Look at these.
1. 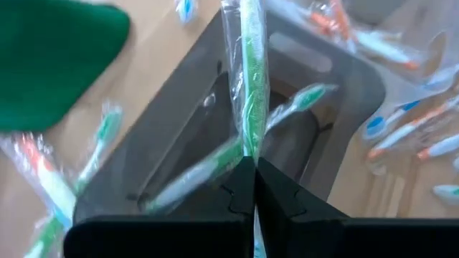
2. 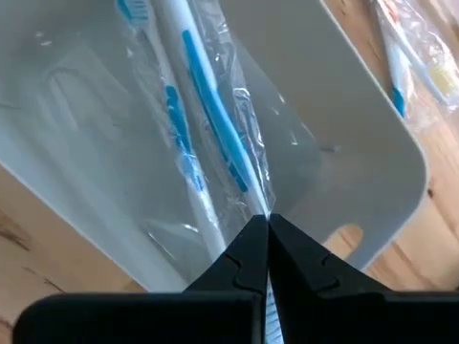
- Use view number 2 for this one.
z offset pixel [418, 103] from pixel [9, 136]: 4.9 centimeters
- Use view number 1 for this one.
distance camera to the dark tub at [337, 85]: 20.5 centimeters
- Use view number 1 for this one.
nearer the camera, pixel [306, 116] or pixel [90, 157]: pixel [90, 157]
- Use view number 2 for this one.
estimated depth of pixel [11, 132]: 17.2 centimeters
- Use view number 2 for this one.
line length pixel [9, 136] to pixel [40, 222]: 5.1 centimeters
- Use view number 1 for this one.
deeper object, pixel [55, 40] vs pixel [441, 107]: pixel [441, 107]
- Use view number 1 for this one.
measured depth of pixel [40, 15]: 20.2 centimeters
